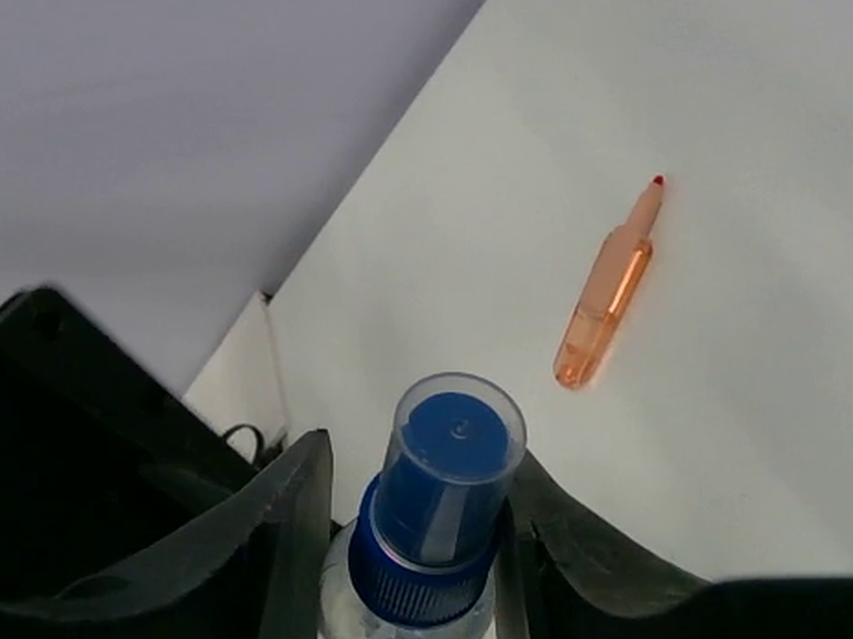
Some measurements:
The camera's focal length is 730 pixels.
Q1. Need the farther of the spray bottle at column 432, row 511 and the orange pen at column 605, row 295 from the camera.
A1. the orange pen

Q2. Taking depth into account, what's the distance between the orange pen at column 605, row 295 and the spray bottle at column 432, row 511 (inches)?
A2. about 11.3 in

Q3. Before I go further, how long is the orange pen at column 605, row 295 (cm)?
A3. about 12.0 cm

